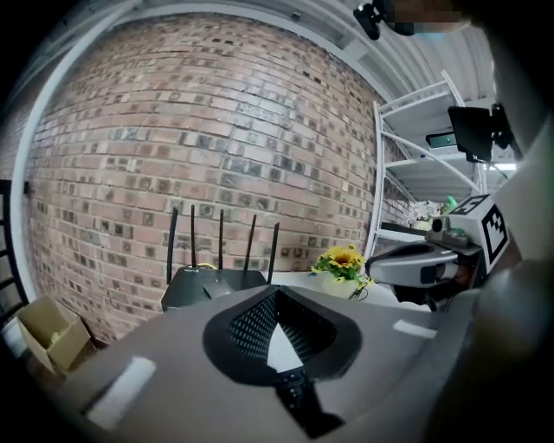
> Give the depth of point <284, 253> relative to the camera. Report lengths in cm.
Estimated at 53.8 centimetres.
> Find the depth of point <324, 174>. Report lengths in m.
0.572 metres from the camera.
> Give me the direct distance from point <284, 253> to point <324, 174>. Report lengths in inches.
Best guess: 15.9 inches.
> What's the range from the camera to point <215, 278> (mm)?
That's 315 millimetres.
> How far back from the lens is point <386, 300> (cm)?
Approximately 36.1 centimetres.
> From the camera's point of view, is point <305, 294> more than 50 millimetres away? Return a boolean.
True
